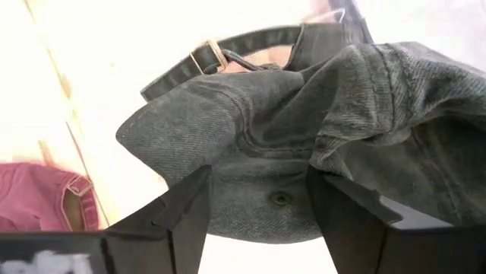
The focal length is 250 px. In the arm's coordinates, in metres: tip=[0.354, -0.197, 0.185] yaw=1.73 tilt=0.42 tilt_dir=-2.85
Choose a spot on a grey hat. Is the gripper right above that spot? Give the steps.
Grey hat: pixel (304, 144)
Going straight down, the gripper lands at: (265, 175)
Gap right in the image ≈ 0.018 m
Gap up in the image ≈ 0.014 m
Image right, in the arm's axes = (cos(yaw), sin(yaw)) = (cos(1.73), sin(1.73)) = (-0.159, 0.987)
Image up, in the arm's axes = (-sin(yaw), cos(yaw)) = (-0.987, -0.159)
Move = gap right × image right + gap up × image up = 0.018 × (-0.159, 0.987) + 0.014 × (-0.987, -0.159) = (-0.017, 0.016) m
Goal = tip + move = (0.354, -0.197) + (-0.017, 0.016) = (0.337, -0.181) m
Length of the move = √((-0.017)² + 0.016²) = 0.023 m
Lined up (within 0.02 m)? 0.023 ≥ 0.02, so no
